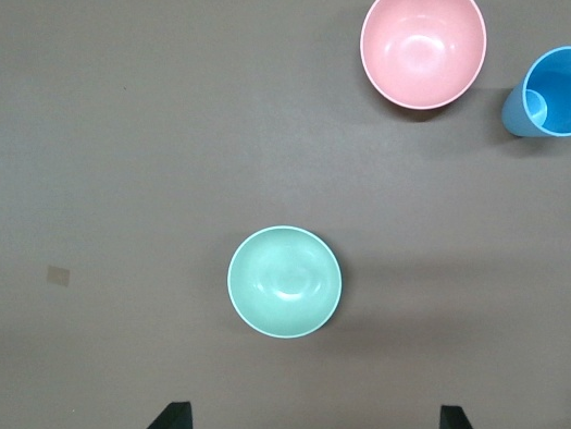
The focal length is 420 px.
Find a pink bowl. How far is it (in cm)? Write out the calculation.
Position in the image: (423, 46)
Endpoints: (361, 53), (484, 53)
Apparent span = 484 - 361 = 123 px
Real span: about 13.3 cm
Distance from the camera = focal length * real span / apparent span = 420 * 13.3 / 123 = 45.4 cm
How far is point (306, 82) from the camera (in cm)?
51.0
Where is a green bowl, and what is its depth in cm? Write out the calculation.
Position in the image: (283, 280)
Endpoints: (227, 282), (340, 282)
Apparent span = 340 - 227 = 113 px
Real span: about 13.7 cm
Distance from the camera = focal length * real span / apparent span = 420 * 13.7 / 113 = 50.9 cm
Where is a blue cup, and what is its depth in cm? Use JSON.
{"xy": [560, 98], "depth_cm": 47.0}
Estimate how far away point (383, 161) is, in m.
0.522
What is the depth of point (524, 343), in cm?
55.2
